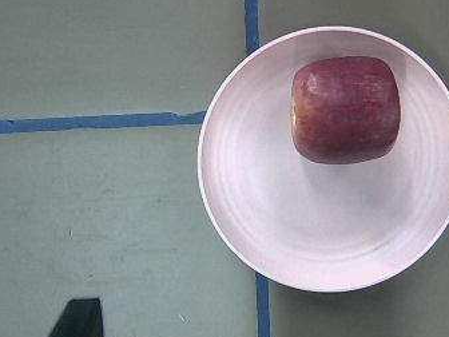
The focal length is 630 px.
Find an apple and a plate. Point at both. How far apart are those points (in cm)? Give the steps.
Apple: pixel (345, 114), depth ≈ 39.5 cm
Plate: pixel (318, 228), depth ≈ 48.6 cm
Difference in the image plane ≈ 8.2 cm
Depth difference = 48.6 - 39.5 = 9.1 cm
Total distance = √(difference in the image plane² + depth difference²) = √(8.2² + 9.1²) = 12.2 cm
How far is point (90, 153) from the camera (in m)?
0.484
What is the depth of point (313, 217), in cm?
48.5
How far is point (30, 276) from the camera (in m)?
0.499
